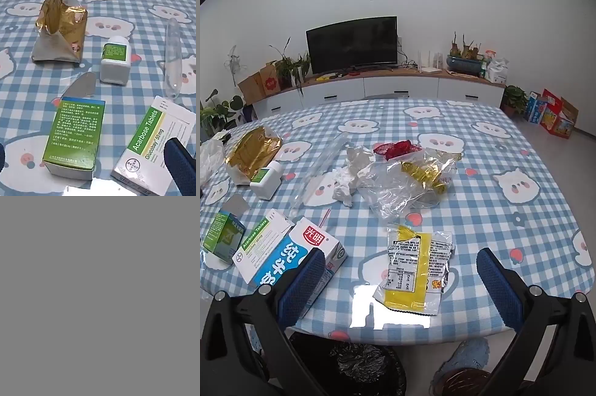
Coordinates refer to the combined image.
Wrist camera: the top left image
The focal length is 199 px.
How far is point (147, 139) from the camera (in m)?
0.204
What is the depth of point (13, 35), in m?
0.367
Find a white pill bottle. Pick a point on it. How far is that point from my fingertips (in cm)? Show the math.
Where the fingertips would meet: at (83, 140), depth: about 13.1 cm
White pill bottle: at (115, 61), depth: about 25.3 cm
Forward = object depth - fingertip depth = 25.3 - 13.1 = 12.2 cm
Right of the fingertips: about 4.2 cm
Down from the fingertips: about -7.1 cm
Straight-line distance = sqrt(forward^2 + right^2 + down^2) = sqrt(12.2^2 + 4.2^2 + (-7.1)^2) = 14.7 cm
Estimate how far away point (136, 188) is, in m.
0.186
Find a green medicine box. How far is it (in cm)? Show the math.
Location: (74, 135)
Edges: (49, 132), (99, 141)
Apparent size = sqrt((99 - 49)^2 + (141 - 132)^2) = 51 px
Real size: about 4.7 cm
Depth = focal length * real size / apparent size = 199 * 4.7 / 51 = 18.3 cm
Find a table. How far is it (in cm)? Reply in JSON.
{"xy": [8, 83], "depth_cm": 28.8}
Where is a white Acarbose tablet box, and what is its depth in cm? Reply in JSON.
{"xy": [153, 151], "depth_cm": 19.5}
